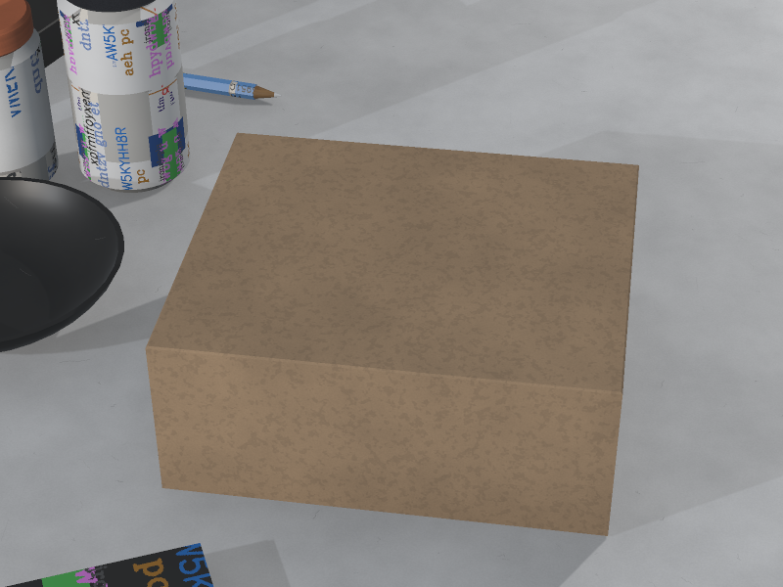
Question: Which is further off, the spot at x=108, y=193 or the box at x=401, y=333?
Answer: Comparing the spot at x=108, y=193 with the box at x=401, y=333, the object at greater depth is the spot at x=108, y=193.

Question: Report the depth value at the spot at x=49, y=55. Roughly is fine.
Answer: The range from the camera to the spot at x=49, y=55 is 1048 mm.

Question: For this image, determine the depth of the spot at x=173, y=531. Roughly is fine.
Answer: Along the camera's viewing axis, the spot at x=173, y=531 is 734 mm out.

